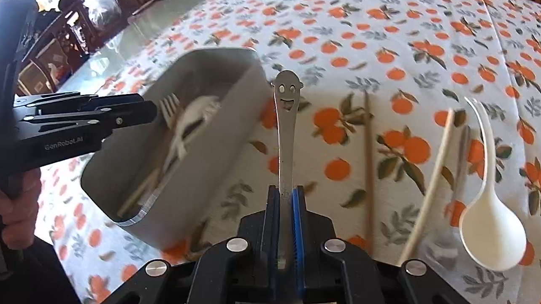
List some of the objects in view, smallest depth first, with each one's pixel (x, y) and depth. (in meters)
wooden chopstick: [423, 214], 0.158 m
wooden chopstick: [369, 172], 0.195 m
wooden chopstick: [148, 183], 0.239 m
silver fork: [169, 105], 0.283 m
gray plastic container: [236, 76], 0.300 m

